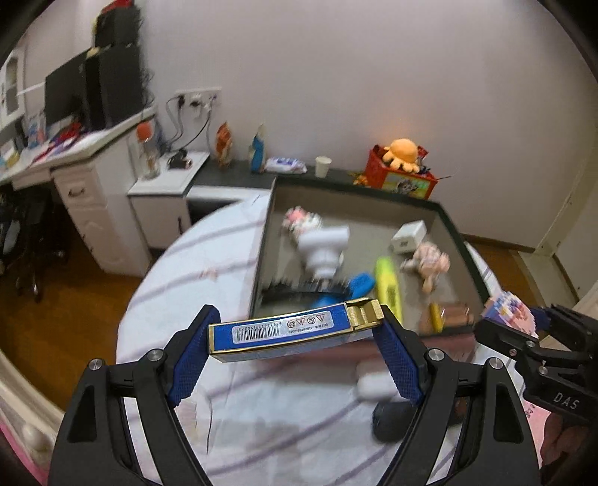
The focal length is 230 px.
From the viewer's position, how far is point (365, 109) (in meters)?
0.935

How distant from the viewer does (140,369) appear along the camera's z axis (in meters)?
0.059

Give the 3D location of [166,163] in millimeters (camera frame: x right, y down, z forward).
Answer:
(-629, -410, 972)

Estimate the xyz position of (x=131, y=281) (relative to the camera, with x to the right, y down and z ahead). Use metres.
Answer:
(-0.851, 0.187, 0.989)

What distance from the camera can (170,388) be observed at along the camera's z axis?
57 millimetres

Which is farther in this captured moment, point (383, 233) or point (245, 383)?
point (383, 233)

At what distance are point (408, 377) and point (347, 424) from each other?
140 millimetres

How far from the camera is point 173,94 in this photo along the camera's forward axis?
0.846m

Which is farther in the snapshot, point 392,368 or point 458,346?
point 458,346

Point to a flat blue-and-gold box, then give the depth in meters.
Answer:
(292, 333), 0.094 meters

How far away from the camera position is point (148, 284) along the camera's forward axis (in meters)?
0.232

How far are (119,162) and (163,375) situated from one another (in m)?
1.011

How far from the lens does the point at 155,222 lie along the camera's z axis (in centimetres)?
94.0

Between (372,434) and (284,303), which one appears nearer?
(372,434)

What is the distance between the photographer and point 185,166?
3.067ft

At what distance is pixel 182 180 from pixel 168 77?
1.852 ft

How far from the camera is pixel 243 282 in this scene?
0.828 ft

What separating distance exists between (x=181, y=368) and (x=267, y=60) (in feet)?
3.682

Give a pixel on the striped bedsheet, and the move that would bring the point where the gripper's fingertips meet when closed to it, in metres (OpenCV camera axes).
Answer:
[179, 277], offset (-0.131, 0.001, 0.112)
